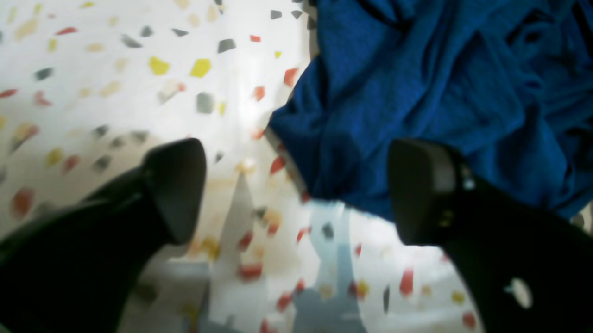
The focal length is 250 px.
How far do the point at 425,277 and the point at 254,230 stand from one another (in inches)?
4.55

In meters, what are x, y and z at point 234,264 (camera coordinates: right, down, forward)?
(-0.039, 0.057, 0.149)

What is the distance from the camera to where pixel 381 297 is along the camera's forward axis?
0.16 metres

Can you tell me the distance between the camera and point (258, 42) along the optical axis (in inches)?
6.49

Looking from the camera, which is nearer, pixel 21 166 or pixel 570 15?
pixel 21 166

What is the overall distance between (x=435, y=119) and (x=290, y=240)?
0.411 ft

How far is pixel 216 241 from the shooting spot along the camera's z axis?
149 mm

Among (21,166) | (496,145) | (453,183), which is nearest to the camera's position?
(453,183)

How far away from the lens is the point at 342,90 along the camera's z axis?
159mm

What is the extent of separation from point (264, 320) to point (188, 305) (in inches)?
1.74

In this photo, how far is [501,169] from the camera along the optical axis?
6.86 inches

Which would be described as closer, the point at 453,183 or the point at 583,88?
the point at 453,183

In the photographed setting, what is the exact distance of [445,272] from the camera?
0.17 metres

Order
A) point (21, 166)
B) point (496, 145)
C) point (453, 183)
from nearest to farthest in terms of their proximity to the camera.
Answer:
1. point (453, 183)
2. point (21, 166)
3. point (496, 145)

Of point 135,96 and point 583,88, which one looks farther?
point 583,88

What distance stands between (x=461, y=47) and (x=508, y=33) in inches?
1.77

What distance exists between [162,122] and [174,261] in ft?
0.27

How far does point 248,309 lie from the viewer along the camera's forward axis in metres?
0.15

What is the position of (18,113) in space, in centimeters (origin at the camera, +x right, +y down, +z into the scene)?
(-16.1, -3.2, 14.1)

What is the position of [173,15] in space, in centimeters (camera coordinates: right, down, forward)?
(-8.1, -9.8, 15.9)

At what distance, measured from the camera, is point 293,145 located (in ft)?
0.51

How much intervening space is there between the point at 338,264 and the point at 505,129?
0.14 m

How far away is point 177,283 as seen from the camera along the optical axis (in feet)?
0.47
